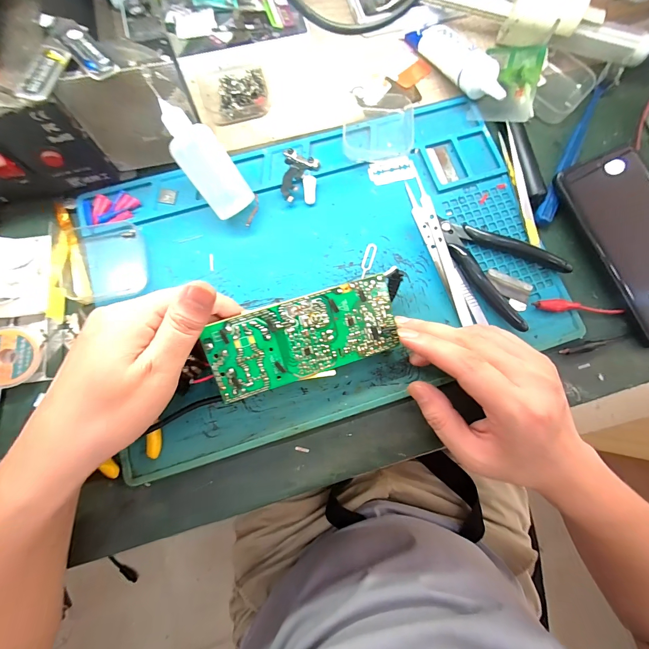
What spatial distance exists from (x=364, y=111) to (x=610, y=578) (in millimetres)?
463

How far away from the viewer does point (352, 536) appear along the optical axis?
14.19 inches

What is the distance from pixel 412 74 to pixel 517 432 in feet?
1.14

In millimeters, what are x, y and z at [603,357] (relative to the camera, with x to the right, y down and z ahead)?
(229, 27, 259)

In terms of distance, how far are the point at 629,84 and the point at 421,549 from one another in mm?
505

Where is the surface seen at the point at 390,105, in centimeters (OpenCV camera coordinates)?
(6.5, -21.7, 31.2)

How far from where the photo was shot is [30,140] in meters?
0.22

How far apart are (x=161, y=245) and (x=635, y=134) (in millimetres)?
454

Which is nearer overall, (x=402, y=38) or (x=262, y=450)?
(x=262, y=450)

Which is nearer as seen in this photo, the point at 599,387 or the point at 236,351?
the point at 236,351

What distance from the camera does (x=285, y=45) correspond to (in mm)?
321

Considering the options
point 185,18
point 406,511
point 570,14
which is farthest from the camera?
point 406,511

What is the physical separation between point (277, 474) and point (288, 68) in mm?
378

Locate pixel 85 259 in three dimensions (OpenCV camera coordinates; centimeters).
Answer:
(-20.3, -5.5, 26.8)

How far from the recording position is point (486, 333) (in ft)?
0.71

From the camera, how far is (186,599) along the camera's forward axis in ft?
2.87

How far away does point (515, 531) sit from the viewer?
42.1 centimetres

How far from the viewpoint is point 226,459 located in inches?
9.45

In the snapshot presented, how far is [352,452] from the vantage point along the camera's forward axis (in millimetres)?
242

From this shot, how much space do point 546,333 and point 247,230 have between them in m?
0.27

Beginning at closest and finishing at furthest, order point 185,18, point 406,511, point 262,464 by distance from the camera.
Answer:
point 262,464
point 185,18
point 406,511

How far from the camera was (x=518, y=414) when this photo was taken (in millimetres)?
180

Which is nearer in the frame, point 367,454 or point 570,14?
point 367,454
